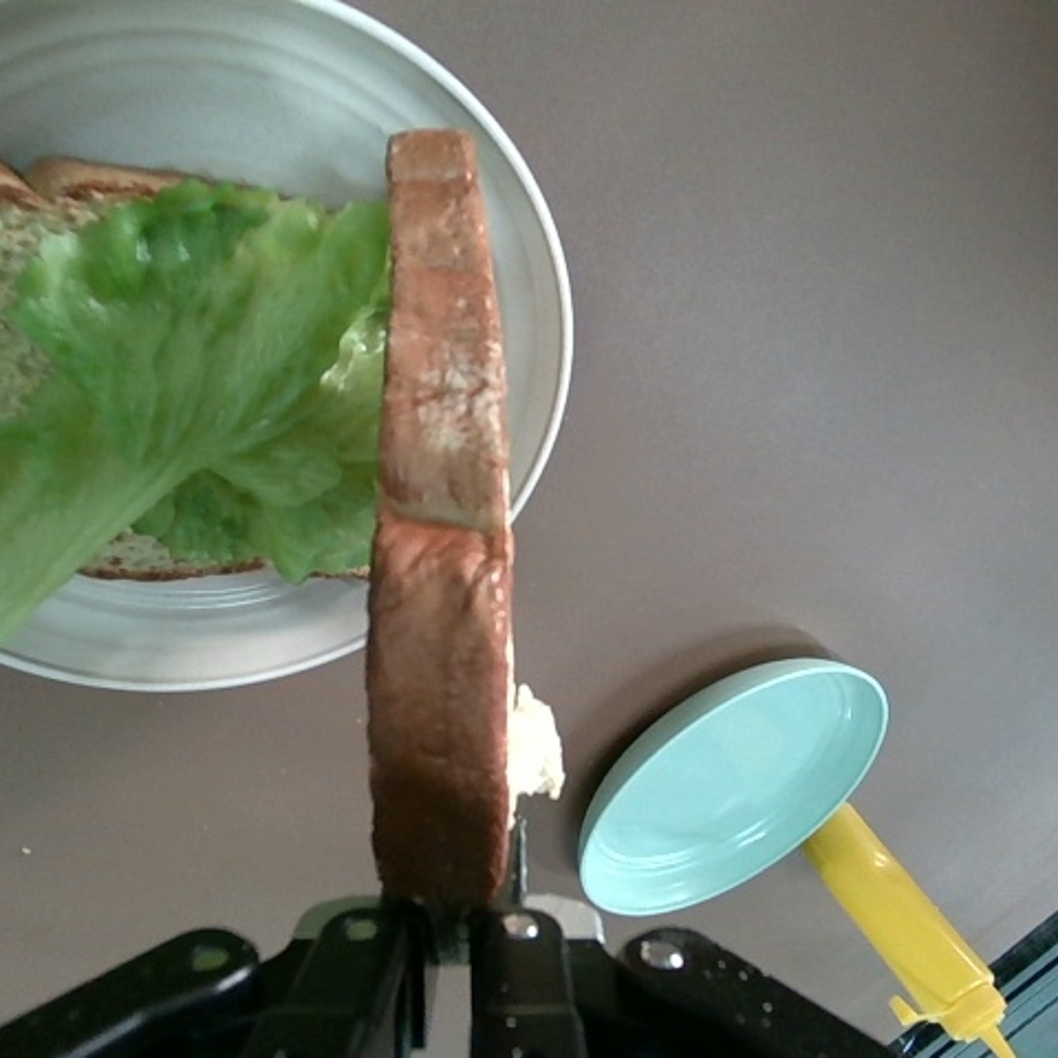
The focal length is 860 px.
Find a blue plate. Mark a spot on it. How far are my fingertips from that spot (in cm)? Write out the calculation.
Where the fingertips would meet: pixel (460, 861), depth ~ 16.4 cm
Blue plate: pixel (750, 765), depth ~ 49.9 cm
Ahead = object depth - fingertip depth = 49.9 - 16.4 = 33.5 cm
Right of the fingertips ~ 14.9 cm
Down from the fingertips ~ 7.1 cm
Distance = sqrt(ahead**2 + right**2 + down**2) = sqrt(33.5**2 + 14.9**2 + 7.1**2) = 37.3 cm
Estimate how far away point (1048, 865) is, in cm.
93.9
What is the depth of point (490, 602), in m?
0.109
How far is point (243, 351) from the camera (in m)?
0.195
